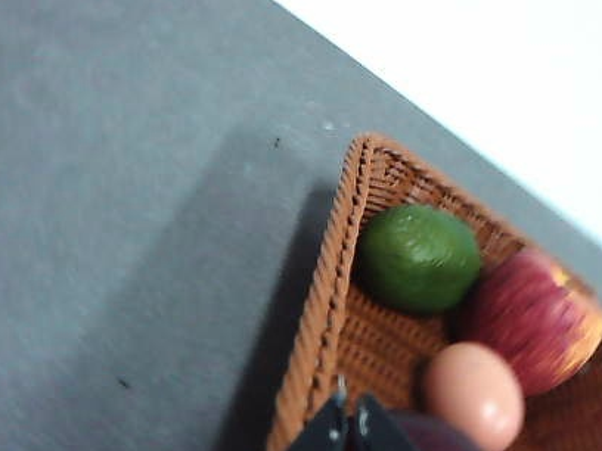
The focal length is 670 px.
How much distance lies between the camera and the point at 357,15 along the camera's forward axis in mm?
694

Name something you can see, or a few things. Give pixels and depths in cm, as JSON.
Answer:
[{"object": "pale egg", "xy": [471, 398], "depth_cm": 28.8}]

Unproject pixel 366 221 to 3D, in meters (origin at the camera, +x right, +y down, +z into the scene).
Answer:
(0.039, -0.002, 0.393)

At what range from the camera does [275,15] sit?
673 mm

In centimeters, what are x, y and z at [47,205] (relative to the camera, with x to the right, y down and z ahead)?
(-10.7, -0.8, 29.7)

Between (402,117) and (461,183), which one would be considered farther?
(402,117)

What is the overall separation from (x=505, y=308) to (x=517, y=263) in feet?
0.09

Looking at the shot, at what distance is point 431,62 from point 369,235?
41.2 cm

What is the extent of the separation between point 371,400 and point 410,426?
0.315 feet

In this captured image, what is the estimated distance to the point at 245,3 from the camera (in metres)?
0.64

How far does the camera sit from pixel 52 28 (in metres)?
0.41

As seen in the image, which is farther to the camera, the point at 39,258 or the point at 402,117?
the point at 402,117

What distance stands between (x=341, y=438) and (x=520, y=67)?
2.141 ft

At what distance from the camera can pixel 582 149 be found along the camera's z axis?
718 millimetres

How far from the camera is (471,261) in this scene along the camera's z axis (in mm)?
357

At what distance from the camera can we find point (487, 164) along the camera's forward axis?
0.73m

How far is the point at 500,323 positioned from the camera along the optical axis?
346mm

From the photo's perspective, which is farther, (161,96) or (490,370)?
(161,96)
